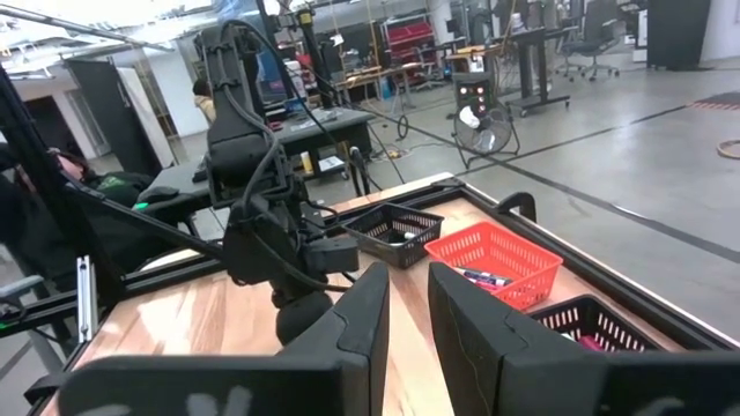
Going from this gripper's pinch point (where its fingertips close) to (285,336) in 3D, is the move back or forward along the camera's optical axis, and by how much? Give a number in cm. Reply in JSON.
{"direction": "forward", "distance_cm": 27.8}

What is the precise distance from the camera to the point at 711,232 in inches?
74.36

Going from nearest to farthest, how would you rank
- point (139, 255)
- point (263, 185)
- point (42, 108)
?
point (263, 185), point (139, 255), point (42, 108)

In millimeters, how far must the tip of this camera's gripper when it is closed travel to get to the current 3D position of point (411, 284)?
461

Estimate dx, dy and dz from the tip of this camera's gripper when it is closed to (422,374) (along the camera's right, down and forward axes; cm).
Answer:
(4.6, 15.9, 29.3)

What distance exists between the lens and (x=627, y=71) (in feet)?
16.91

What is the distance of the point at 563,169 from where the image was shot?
299.0 cm

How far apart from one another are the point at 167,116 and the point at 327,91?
3513 mm

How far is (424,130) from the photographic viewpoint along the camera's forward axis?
447.7 cm

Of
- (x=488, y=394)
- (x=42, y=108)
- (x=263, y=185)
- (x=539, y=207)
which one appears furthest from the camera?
(x=42, y=108)

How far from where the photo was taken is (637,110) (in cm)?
390.8

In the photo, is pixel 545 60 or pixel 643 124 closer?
pixel 643 124

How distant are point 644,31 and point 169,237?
5.91 metres

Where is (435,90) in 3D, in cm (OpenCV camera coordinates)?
(86.5, -158.5, 498.8)

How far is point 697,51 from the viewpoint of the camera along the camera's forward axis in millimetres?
4288

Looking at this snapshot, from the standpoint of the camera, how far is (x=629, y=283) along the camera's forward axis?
0.44m

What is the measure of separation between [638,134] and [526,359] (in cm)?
406.8

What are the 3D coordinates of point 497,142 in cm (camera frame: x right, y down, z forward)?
(120.6, -63.5, 354.6)

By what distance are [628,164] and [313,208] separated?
2.92 metres

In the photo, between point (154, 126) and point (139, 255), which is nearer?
point (139, 255)

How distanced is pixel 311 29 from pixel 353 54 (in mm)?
3441

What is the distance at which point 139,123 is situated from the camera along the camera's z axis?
12.702 feet

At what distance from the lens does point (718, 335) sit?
0.35m

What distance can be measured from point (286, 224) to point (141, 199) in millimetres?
855

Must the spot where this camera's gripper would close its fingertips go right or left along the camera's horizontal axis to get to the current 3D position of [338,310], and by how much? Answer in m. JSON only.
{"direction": "left", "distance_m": 0.017}

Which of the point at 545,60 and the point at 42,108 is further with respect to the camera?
the point at 545,60

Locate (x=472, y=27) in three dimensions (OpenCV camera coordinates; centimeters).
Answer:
(122.8, -219.9, 449.0)
